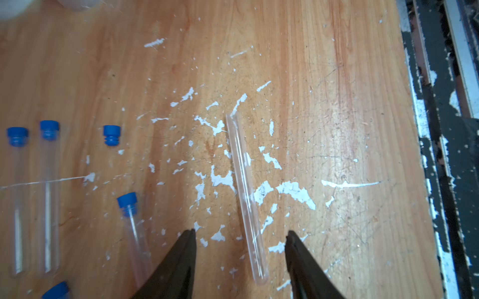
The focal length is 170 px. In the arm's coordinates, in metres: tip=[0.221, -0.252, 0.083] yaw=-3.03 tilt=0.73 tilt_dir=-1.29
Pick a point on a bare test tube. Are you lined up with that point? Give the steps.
Bare test tube: pixel (246, 199)
Spot straight below the gripper: (253, 219)
Offset right in the image ≈ -0.007 m
Offset up in the image ≈ 0.017 m
Image right, in the arm's axes = (cos(yaw), sin(yaw)) = (cos(-3.03), sin(-3.03)) = (-0.994, -0.111)
Image up, in the arm's axes = (-sin(yaw), cos(yaw)) = (0.111, -0.994)
Move = offset right * image right + offset up * image up = -0.007 * (-0.994, -0.111) + 0.017 * (0.111, -0.994) = (0.009, -0.016) m
Target = tip + move = (0.221, -0.252) + (0.009, -0.016) = (0.230, -0.268) m
Distance to move = sqrt(0.009^2 + (-0.016)^2) = 0.018 m
Lined up (within 0.02 m)? 0.018 < 0.02, so yes
